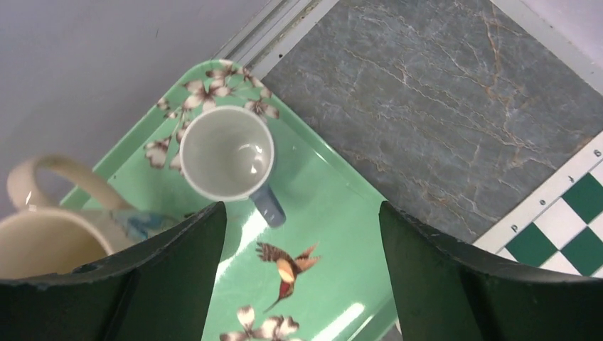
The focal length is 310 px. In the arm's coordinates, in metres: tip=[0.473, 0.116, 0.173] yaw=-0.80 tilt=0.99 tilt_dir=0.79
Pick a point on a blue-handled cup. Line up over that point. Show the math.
Blue-handled cup: pixel (210, 159)
Spot straight below the gripper: (308, 207)
Gap right in the picture ≈ -0.074 m
Gap up in the picture ≈ 0.037 m
Picture right, in the arm's axes = (cos(yaw), sin(yaw)) = (cos(-0.80), sin(-0.80)) = (0.697, -0.717)
Picture up, in the arm's axes = (-sin(yaw), cos(yaw)) = (0.717, 0.697)
Move = gap right · picture right + gap up · picture up = -0.074 · (0.697, -0.717) + 0.037 · (0.717, 0.697) = (-0.025, 0.079) m
Target = tip + move = (0.473, 0.116) + (-0.025, 0.079) = (0.448, 0.195) m
Length of the move = √((-0.025)² + 0.079²) = 0.083 m
Lined up before moving (within 0.02 m)? 0.083 ≥ 0.02, so no
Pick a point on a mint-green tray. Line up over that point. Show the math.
Mint-green tray: pixel (340, 307)
Spot straight below the gripper: (308, 207)
Gap right in the picture ≈ 0.030 m
Gap up in the picture ≈ -0.095 m
Picture right, in the arm's axes = (cos(yaw), sin(yaw)) = (cos(-0.80), sin(-0.80)) = (0.697, -0.717)
Picture up, in the arm's axes = (-sin(yaw), cos(yaw)) = (0.717, 0.697)
Move = gap right · picture right + gap up · picture up = 0.030 · (0.697, -0.717) + (-0.095) · (0.717, 0.697) = (-0.047, -0.088) m
Target = tip + move = (0.473, 0.116) + (-0.047, -0.088) = (0.426, 0.028) m
Length of the move = √((-0.047)² + (-0.088)²) = 0.100 m
Lined up before moving (within 0.02 m)? 0.100 ≥ 0.02, so no
